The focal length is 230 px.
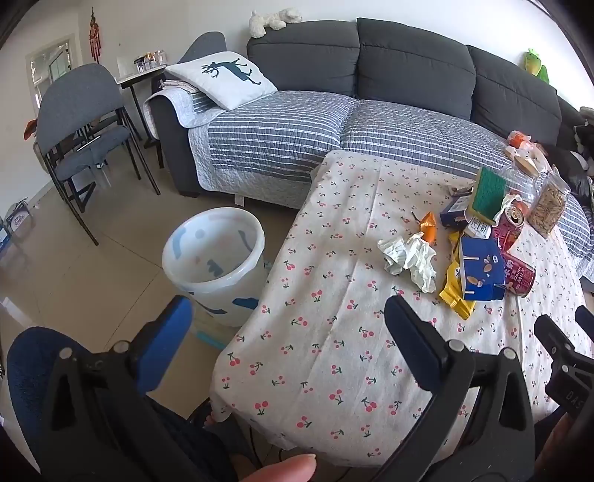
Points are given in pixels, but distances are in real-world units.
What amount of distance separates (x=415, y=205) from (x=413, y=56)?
2.779 feet

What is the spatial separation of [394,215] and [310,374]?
296 millimetres

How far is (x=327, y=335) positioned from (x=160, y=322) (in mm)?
200

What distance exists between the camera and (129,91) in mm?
1539

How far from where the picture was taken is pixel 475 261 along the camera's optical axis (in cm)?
23.9

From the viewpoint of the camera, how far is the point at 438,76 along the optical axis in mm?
659

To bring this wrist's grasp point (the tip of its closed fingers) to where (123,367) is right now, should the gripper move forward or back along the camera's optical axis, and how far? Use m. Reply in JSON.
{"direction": "back", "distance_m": 0.081}

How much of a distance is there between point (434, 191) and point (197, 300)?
0.519 metres

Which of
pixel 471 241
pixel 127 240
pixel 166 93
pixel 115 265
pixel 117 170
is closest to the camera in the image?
pixel 471 241

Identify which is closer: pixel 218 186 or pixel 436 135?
pixel 436 135

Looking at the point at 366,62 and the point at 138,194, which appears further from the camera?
the point at 138,194

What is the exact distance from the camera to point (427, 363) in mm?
60

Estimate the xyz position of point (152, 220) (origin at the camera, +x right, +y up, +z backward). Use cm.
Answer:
(-63.7, 6.2, -94.0)

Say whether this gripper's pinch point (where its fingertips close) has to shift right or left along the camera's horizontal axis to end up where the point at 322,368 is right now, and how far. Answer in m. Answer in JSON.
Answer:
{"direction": "right", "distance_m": 0.037}

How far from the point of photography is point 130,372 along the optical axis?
2.08 inches

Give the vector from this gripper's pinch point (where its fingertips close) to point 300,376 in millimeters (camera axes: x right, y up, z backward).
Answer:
(14, -113, -71)

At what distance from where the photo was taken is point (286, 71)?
2.924 feet

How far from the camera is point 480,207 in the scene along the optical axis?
0.276 metres

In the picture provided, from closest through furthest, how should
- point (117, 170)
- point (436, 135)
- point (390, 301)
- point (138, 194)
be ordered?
point (390, 301), point (436, 135), point (138, 194), point (117, 170)

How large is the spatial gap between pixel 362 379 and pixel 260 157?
2.115 feet

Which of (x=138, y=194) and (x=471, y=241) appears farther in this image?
(x=138, y=194)

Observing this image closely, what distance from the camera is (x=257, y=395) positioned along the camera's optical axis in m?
0.190

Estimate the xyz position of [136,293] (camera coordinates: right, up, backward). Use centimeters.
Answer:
(-53.0, -21.2, -65.4)

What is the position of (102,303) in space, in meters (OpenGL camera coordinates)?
(-0.699, -0.266, -0.620)

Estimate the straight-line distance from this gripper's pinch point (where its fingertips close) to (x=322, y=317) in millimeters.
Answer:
142

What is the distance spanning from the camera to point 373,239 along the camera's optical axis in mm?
334

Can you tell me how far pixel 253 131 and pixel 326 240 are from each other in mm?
467
